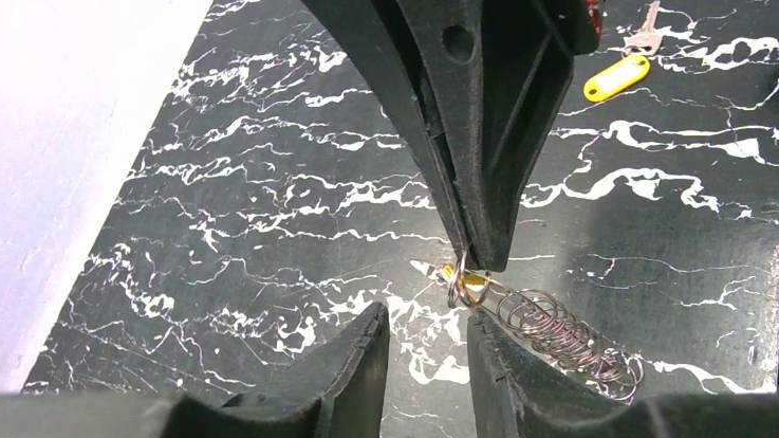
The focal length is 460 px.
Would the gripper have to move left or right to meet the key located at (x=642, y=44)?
Right!
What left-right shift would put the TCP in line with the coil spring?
Should be 11.0 centimetres right.
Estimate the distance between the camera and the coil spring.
I'd estimate 27.4 centimetres.
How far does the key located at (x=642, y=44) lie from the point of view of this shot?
Around 34.3 centimetres.
